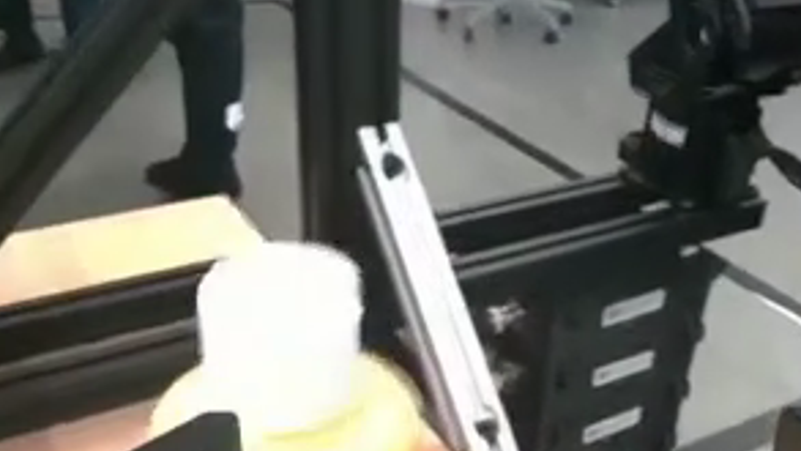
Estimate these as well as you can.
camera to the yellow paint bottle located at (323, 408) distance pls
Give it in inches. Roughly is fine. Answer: 6 in
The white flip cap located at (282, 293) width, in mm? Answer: 27 mm
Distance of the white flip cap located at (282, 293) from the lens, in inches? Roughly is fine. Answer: 6 in
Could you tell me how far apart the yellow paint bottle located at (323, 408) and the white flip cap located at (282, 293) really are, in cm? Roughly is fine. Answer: 2 cm
